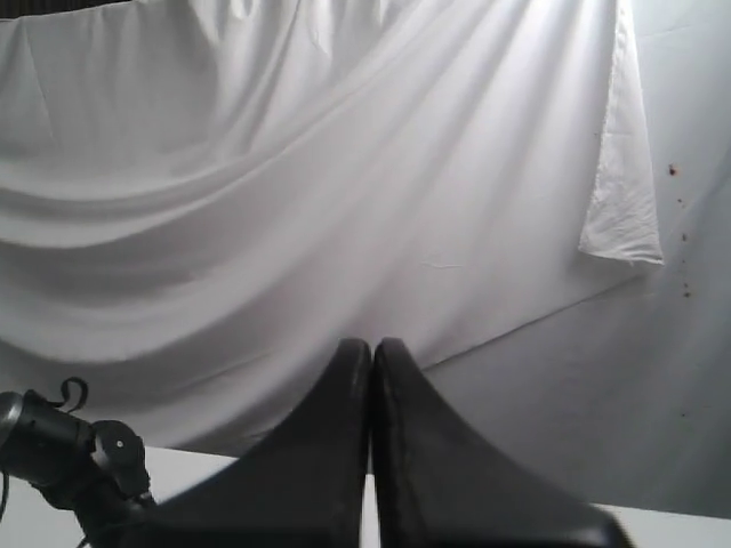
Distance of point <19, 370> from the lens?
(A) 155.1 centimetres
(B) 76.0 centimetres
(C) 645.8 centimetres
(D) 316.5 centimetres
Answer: (A)
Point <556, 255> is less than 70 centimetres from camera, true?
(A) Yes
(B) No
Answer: (B)
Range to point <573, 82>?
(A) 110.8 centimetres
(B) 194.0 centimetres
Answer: (A)
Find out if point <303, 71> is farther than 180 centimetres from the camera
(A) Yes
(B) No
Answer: (B)
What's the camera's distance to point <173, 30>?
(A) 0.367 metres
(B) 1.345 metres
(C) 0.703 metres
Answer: (B)
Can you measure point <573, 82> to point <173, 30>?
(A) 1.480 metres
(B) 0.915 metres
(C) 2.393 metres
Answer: (B)
